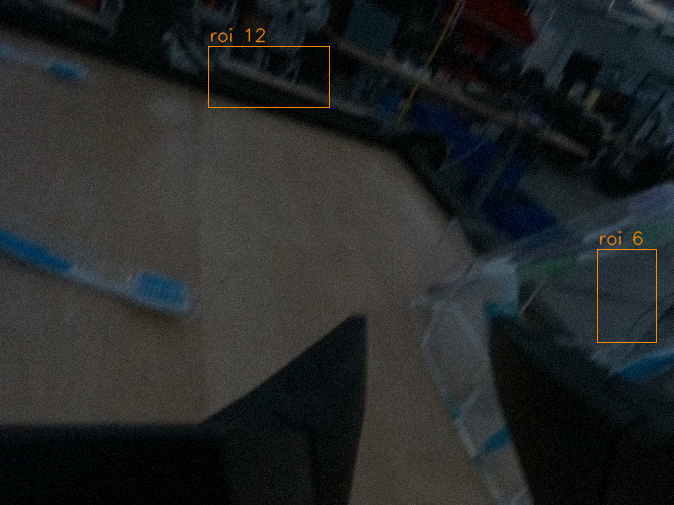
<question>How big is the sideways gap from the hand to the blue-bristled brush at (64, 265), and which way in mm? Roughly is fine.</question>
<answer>That's 183 mm left.</answer>
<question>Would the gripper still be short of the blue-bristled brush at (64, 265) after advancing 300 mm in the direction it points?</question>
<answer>No</answer>
